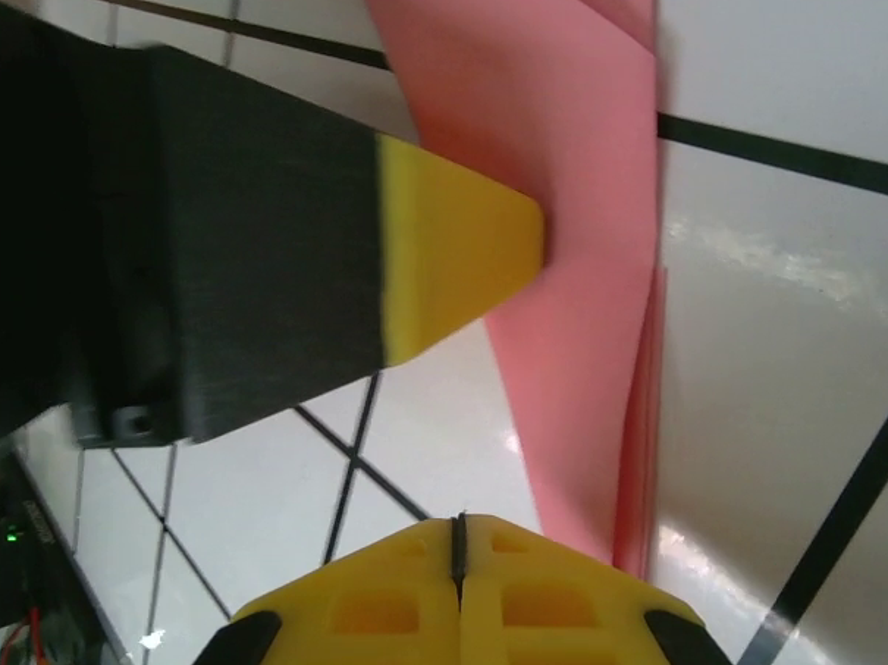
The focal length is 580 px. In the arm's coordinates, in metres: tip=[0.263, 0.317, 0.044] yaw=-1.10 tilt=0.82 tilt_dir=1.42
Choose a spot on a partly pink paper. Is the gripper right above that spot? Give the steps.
Partly pink paper: at (527, 80)
Going straight down, the gripper lands at: (562, 502)
Error right in the picture ≈ -0.004 m
Error up in the picture ≈ 0.085 m
Picture right, in the arm's axes = (cos(yaw), sin(yaw)) = (cos(-1.10), sin(-1.10)) = (0.454, -0.891)
Picture up, in the arm's axes = (-sin(yaw), cos(yaw)) = (0.891, 0.454)
Move = error right × picture right + error up × picture up = -0.004 × (0.454, -0.891) + 0.085 × (0.891, 0.454) = (0.074, 0.042) m
Target = tip + move = (0.263, 0.317) + (0.074, 0.042) = (0.337, 0.359) m
Distance to move = √(0.074² + 0.042²) = 0.085 m
Lined up (within 0.02 m)? 0.085 ≥ 0.02, so no
